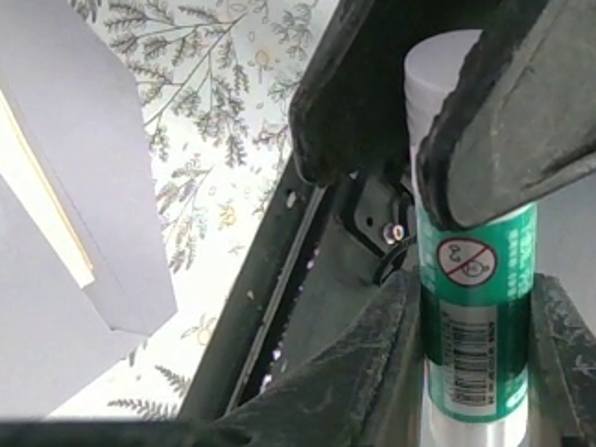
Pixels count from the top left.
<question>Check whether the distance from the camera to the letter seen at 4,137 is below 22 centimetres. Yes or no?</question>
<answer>No</answer>
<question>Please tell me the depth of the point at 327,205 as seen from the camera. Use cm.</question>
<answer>Its depth is about 49.6 centimetres.</answer>
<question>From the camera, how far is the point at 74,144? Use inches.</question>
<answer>15.2 inches from the camera.</answer>
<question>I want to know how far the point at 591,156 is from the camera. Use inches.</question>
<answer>I'd say 4.1 inches.</answer>
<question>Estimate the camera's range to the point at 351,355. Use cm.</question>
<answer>Estimated at 10.3 centimetres.</answer>
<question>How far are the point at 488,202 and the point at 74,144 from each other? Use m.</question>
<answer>Close to 0.316 metres.</answer>
